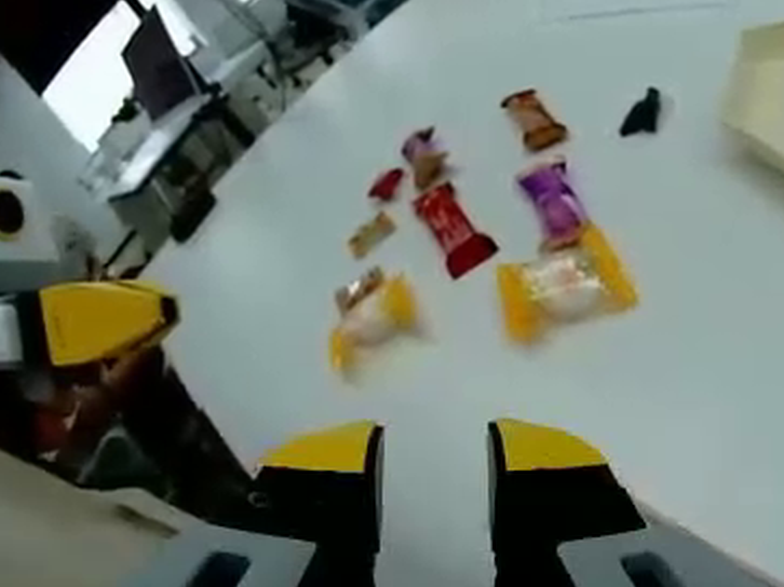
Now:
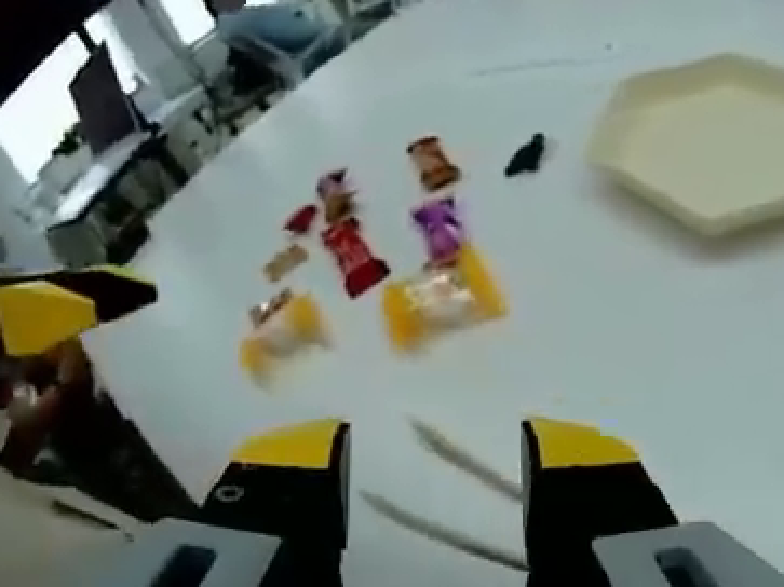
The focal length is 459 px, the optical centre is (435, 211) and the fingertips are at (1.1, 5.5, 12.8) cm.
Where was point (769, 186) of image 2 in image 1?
out of view
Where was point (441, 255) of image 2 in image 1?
[560, 233]
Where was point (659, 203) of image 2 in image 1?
out of view
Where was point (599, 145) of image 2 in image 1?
[730, 107]
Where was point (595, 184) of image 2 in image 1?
[722, 151]
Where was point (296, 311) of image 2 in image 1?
[390, 296]
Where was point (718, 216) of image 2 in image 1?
out of view
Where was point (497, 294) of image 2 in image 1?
[627, 281]
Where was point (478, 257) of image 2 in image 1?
[603, 237]
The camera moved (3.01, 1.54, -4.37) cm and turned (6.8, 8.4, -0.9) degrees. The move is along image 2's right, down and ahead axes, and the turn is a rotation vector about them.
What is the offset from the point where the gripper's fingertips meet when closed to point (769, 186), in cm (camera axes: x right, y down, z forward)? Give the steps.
In image 1: out of view, so can't triangulate
Depth ≈ 24.7 cm
Right of the camera ≈ 22.3 cm
Down from the camera ≈ -1.6 cm
Offset = (right, down, depth) − fingertips = (22.3, -1.6, 24.7) − (1.1, 5.5, 12.8) = (21.2, -7.1, 11.9) cm
Between the fingers? no
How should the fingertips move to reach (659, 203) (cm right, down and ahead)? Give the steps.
In image 1: out of view, so can't triangulate
Depth ≈ 26.7 cm
Right of the camera ≈ 14.2 cm
Down from the camera ≈ -0.5 cm
Offset = (right, down, depth) − fingertips = (14.2, -0.5, 26.7) − (1.1, 5.5, 12.8) = (13.1, -6.0, 13.9) cm
Between the fingers? no
